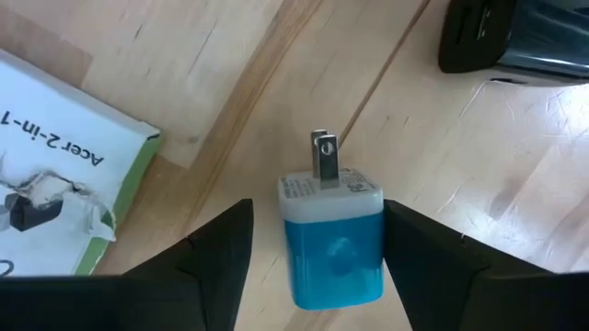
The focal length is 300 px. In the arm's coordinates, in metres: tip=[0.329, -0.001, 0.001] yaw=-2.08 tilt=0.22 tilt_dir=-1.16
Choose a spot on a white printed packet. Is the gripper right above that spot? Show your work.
White printed packet: pixel (63, 175)
Where the gripper would land: (322, 216)
Gap right in the picture ≈ -0.080 m
Gap up in the picture ≈ 0.020 m
Picture right, in the arm's axes = (cos(yaw), sin(yaw)) = (cos(-2.08), sin(-2.08)) = (-0.487, -0.873)
Picture up, in the arm's axes = (-sin(yaw), cos(yaw)) = (0.873, -0.487)
Move = gap right × picture right + gap up × picture up = -0.080 × (-0.487, -0.873) + 0.020 × (0.873, -0.487) = (0.056, 0.060) m
Target = tip + move = (0.329, -0.001) + (0.056, 0.060) = (0.385, 0.059) m
Distance to move = √(0.056² + 0.060²) = 0.082 m
Lined up (within 0.02 m)? 0.082 ≥ 0.02, so no
